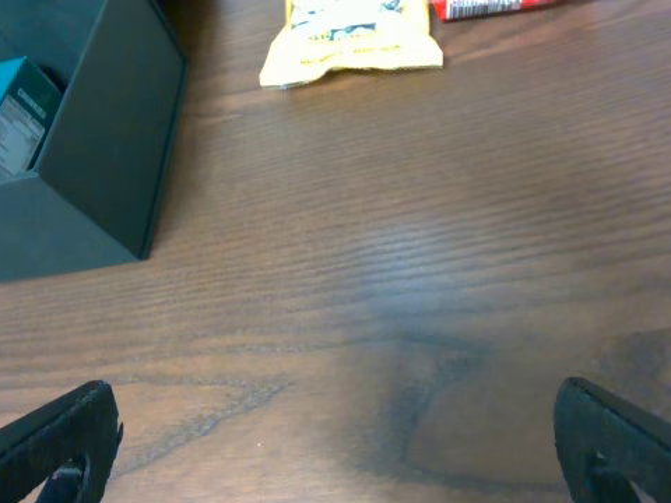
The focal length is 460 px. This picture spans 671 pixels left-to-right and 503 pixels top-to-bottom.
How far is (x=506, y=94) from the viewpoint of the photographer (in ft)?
0.826

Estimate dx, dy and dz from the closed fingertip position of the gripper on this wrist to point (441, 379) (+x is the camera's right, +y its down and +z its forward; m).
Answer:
(0.044, 0.017, 0.089)

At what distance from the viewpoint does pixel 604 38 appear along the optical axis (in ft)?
0.838

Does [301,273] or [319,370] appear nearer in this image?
[319,370]

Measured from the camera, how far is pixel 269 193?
0.256 meters

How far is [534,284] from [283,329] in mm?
113

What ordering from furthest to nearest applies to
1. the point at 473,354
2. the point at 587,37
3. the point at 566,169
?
the point at 587,37, the point at 566,169, the point at 473,354

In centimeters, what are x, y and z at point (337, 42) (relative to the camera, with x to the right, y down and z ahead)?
(0.1, -12.8, 27.6)

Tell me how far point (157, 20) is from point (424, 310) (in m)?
0.265

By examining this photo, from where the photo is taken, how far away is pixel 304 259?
22.9 cm

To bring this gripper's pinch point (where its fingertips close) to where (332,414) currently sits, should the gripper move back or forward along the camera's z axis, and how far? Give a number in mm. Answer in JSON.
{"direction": "forward", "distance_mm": 92}

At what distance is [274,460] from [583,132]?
212mm

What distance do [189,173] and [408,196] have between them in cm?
13.8

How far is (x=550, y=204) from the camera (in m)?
0.211

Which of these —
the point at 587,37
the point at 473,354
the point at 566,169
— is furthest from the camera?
the point at 587,37

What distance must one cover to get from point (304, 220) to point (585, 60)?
0.587 feet

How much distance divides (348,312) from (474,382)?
0.201 ft

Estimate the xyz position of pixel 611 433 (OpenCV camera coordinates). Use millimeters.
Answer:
(47, 31, 77)

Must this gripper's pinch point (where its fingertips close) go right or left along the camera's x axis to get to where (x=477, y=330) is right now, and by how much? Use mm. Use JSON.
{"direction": "right", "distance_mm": 61}

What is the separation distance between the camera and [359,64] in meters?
0.274

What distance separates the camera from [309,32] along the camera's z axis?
0.922 feet

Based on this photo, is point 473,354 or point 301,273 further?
point 301,273

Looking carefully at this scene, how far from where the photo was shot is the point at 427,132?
25.1 cm

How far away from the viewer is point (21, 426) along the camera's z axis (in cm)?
7.0

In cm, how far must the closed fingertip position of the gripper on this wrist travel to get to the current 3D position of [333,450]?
9.6

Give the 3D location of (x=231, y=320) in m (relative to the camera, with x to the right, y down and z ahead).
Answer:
(-0.051, 0.034, 0.220)

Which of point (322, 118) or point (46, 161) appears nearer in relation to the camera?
point (46, 161)
